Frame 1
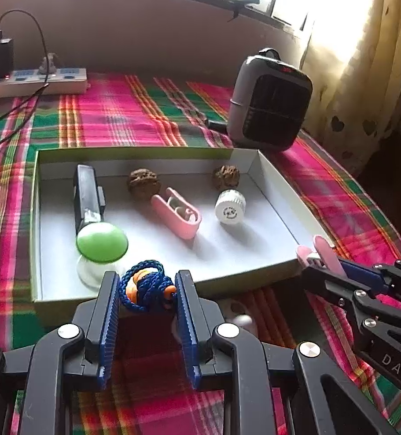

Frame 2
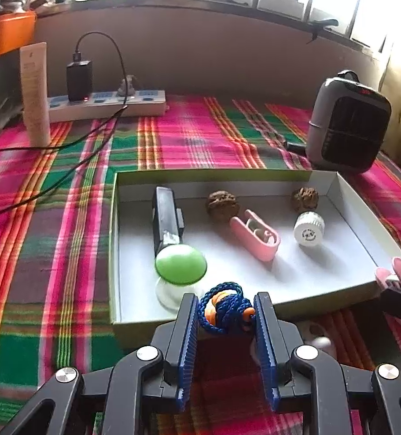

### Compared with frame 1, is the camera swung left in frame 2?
Yes.

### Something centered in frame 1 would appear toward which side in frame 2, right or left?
Right.

